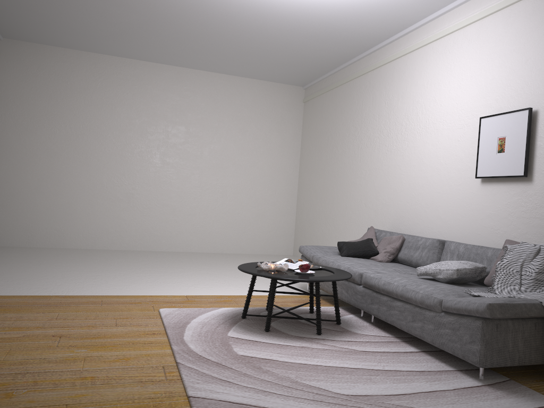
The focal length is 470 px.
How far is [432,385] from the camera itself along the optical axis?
2685mm

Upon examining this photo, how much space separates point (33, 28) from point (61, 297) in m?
4.48

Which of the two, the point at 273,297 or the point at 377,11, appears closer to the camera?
the point at 273,297

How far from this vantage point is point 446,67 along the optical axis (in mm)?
5036

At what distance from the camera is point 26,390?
226 cm

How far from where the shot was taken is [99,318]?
361 centimetres

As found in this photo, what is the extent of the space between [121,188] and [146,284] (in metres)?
3.25

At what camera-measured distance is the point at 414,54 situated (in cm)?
561

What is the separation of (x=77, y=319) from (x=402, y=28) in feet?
15.6

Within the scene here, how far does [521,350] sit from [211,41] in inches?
221

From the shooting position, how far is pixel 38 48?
24.3ft

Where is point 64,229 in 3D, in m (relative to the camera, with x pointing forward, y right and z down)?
(7.62, -3.67, 0.41)

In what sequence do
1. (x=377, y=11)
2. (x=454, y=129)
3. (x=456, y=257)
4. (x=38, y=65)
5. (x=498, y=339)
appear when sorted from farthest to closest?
(x=38, y=65) > (x=377, y=11) > (x=454, y=129) > (x=456, y=257) > (x=498, y=339)

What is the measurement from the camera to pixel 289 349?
3146mm

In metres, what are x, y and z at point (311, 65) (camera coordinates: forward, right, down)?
(7.50, 0.32, -2.22)

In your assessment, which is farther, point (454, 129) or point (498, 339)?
point (454, 129)

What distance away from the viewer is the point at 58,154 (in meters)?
7.56

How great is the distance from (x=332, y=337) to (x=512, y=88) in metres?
2.68

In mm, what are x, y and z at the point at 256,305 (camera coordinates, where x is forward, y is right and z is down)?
(4438, -325, 954)

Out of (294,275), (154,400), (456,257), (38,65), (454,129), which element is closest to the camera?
(154,400)

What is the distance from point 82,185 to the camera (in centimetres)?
770

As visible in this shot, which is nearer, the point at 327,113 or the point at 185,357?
the point at 185,357

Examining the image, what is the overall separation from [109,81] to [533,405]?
7483 millimetres
